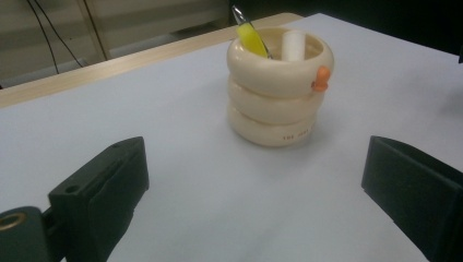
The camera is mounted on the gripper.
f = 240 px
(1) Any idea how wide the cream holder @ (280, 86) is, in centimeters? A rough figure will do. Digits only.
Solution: 9
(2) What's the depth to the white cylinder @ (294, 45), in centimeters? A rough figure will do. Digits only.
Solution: 24
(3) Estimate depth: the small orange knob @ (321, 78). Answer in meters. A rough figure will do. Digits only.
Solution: 0.20
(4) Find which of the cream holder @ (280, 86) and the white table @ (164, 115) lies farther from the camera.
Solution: white table
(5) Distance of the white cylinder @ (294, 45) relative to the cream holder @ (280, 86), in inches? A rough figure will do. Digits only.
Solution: 3
